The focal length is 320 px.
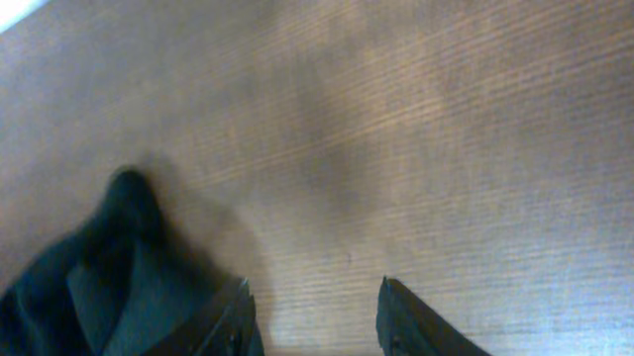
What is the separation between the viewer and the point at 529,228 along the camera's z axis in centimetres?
12.2

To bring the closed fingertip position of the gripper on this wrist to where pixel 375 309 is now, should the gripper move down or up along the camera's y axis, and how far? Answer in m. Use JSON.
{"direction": "down", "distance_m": 0.024}

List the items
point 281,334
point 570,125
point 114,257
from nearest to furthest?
point 570,125
point 281,334
point 114,257

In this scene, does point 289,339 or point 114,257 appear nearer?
point 289,339

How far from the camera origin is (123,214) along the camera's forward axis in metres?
0.180

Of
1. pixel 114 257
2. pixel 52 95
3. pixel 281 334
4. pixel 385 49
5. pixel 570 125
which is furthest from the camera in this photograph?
pixel 52 95

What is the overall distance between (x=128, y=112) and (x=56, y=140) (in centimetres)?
6.6

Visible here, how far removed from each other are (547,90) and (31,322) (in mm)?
301

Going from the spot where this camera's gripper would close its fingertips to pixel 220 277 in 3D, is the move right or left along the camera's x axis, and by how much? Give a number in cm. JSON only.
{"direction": "left", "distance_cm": 5.0}

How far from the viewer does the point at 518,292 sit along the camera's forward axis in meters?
0.123

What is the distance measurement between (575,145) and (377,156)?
72mm

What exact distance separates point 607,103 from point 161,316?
217 millimetres

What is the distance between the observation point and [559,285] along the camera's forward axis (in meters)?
0.119

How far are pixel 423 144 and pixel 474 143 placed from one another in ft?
0.063

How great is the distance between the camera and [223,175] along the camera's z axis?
6.59 inches

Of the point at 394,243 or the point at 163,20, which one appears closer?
the point at 394,243

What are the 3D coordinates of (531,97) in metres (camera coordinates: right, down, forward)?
(0.082, -0.030, 0.120)

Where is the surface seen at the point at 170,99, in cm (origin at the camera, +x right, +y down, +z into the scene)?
(-8.0, -4.3, 17.8)

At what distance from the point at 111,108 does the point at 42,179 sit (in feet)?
0.264

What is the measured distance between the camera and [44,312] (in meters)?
0.196

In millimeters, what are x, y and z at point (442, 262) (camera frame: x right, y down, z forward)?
(53, 36, 133)

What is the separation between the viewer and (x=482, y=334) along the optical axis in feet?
0.420

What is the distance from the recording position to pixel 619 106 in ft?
0.365

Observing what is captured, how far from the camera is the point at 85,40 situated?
0.652ft

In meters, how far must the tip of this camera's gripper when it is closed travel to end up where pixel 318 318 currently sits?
0.066

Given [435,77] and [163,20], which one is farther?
[163,20]

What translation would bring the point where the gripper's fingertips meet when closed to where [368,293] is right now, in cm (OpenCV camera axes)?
(2.4, 1.7, 4.9)
